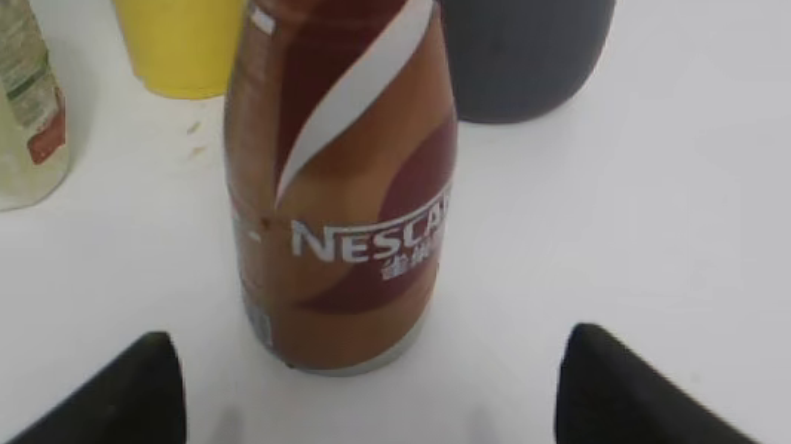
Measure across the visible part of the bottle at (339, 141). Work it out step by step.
Real size ≈ 5.1 cm
Edges: (224, 141), (456, 141)
Size in pixels = 456 - 224 = 232 px
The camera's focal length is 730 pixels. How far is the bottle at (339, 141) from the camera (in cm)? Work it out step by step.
Depth = focal length * real size / size in pixels = 730 * 5.1 / 232 = 16.0 cm
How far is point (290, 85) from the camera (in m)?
0.137
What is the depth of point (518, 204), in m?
0.253
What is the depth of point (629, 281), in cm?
23.3
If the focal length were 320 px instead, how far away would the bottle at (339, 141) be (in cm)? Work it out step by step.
Depth = focal length * real size / size in pixels = 320 * 5.1 / 232 = 7.0 cm
